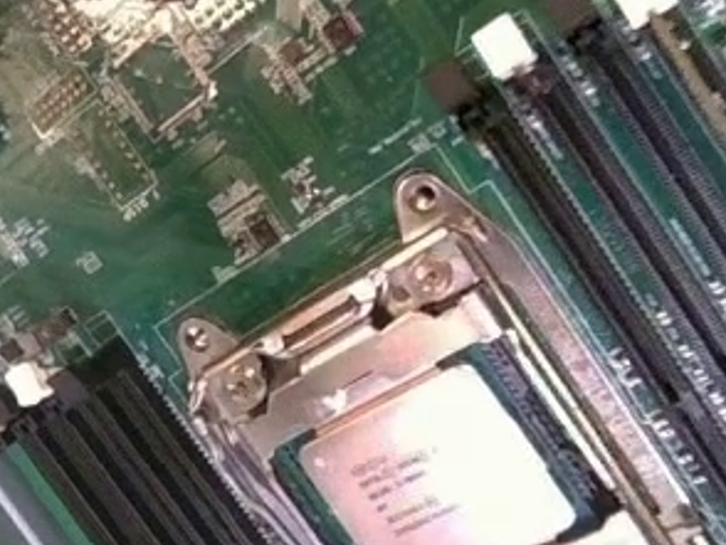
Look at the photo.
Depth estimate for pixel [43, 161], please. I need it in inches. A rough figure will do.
Depth: 8 in.
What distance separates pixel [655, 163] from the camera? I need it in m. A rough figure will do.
Around 0.16 m.
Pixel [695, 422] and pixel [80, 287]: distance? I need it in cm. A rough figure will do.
Best guess: 13 cm.
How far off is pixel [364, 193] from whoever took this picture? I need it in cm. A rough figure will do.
Roughly 18 cm.
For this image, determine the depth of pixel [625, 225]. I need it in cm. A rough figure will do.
Its depth is about 17 cm.
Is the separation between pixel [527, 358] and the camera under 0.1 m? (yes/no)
No
